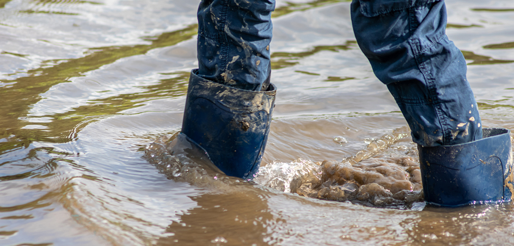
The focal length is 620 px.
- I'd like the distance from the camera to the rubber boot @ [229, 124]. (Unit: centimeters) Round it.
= 100
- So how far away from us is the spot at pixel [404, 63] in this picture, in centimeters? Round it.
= 89
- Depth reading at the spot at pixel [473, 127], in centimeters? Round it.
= 91
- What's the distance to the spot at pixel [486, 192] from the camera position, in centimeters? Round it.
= 94
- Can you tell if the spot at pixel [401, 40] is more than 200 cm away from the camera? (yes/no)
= no
